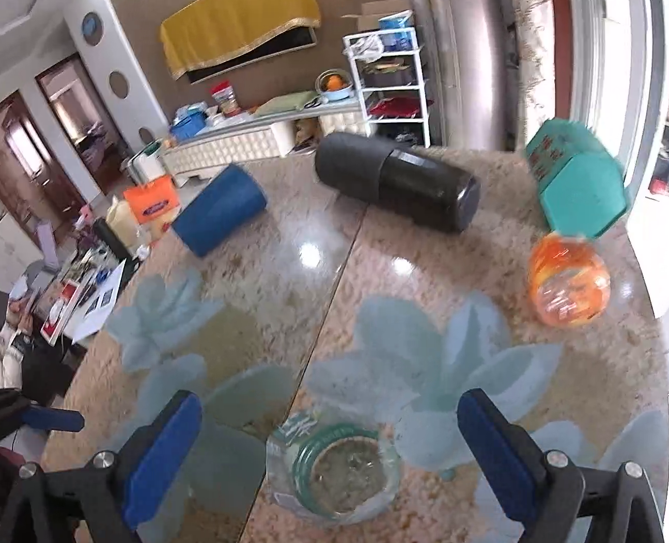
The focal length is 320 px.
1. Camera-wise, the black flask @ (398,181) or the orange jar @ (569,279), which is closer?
Should be the orange jar.
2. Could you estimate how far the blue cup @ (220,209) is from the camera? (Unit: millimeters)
Close to 366 mm.
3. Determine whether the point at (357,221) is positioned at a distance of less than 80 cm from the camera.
yes
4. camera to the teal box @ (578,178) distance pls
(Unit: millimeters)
Roughly 220 mm from the viewpoint.
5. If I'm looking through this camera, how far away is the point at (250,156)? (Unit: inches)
Roughly 82.1 in from the viewpoint.
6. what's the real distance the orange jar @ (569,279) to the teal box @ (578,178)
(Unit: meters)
About 0.117 m apart.
